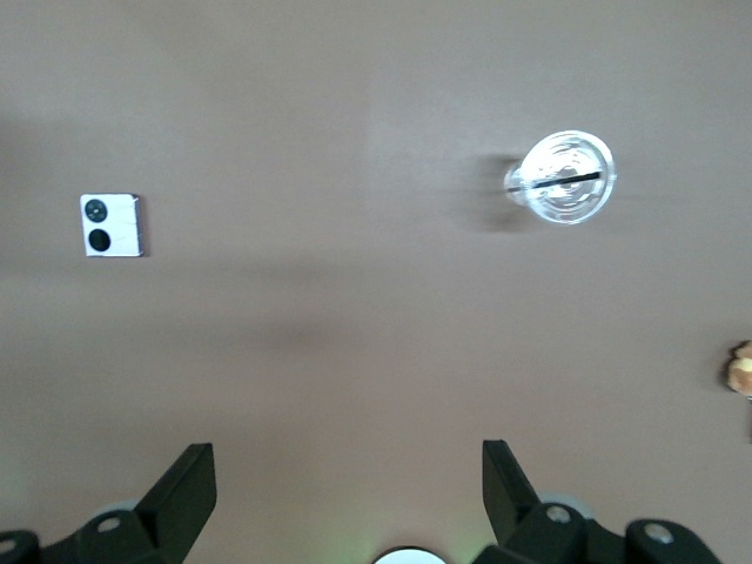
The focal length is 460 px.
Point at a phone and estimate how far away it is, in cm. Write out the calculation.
Pixel: (113, 225)
Edges: (112, 194), (112, 256)
Size in the image = 256 − 194 = 62 px
Physical size ≈ 8.5 cm
Distance = focal length × physical size ÷ size in the image = 460 × 8.5 ÷ 62 = 63.1 cm
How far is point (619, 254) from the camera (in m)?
0.624
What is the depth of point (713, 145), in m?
0.594
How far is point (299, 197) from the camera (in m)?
0.620
